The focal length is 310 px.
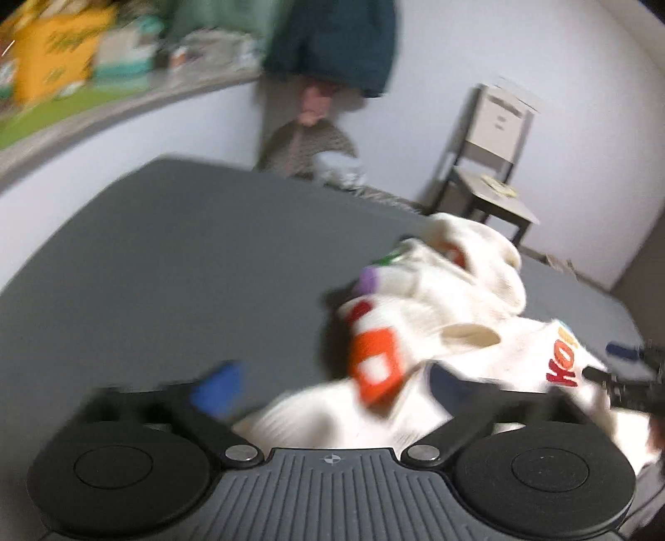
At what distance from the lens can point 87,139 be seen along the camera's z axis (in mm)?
336

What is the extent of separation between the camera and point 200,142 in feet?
2.588

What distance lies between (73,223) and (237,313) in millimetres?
297

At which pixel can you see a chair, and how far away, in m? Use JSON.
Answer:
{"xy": [495, 167], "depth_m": 1.497}

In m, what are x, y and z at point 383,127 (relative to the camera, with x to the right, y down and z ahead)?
(0.266, -0.852, 1.490)

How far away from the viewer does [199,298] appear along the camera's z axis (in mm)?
312

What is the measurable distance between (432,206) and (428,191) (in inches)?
3.66

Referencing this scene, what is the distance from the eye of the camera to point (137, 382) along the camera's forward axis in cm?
22.9

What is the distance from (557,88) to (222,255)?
1933 millimetres

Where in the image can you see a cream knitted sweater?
(449, 291)

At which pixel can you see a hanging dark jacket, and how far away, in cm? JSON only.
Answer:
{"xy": [333, 42], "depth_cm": 90.2}

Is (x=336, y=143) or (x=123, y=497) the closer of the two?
(x=123, y=497)

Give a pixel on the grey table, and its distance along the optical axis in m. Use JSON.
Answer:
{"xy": [166, 258], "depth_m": 0.335}

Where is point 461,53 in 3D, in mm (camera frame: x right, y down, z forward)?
(653, -1199, 1162)

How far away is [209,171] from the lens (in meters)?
0.516

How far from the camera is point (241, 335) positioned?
29.6 cm

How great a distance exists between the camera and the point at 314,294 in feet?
1.195

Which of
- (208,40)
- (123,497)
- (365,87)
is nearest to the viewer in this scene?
(123,497)

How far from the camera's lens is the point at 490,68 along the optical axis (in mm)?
1186

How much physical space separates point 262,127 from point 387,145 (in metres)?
0.667
